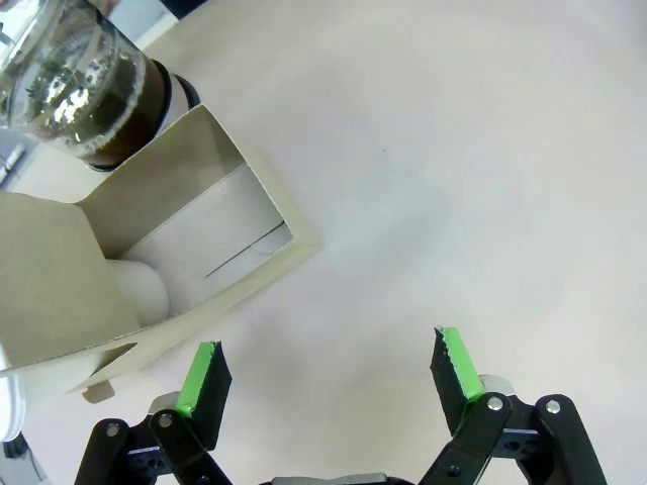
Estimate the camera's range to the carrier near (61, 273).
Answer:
0.140m
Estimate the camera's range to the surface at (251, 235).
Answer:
0.256m
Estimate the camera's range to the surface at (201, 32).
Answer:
0.276m
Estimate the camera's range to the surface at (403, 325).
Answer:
0.236m
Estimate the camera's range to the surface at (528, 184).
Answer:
0.229m
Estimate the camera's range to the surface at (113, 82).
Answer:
0.163m
